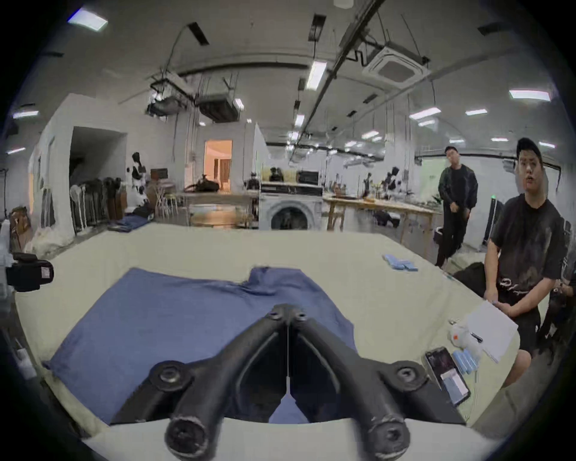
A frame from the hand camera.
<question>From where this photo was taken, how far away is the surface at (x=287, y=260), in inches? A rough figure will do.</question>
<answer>26 inches</answer>
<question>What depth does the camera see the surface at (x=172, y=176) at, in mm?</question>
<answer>5022 millimeters</answer>
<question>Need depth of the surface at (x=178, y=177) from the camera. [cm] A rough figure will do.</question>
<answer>507 centimeters</answer>
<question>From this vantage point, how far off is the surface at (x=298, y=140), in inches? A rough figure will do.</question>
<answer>297 inches</answer>
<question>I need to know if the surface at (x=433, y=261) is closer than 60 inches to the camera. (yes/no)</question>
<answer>no</answer>
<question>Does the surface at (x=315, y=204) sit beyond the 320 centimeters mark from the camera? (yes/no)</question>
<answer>no</answer>
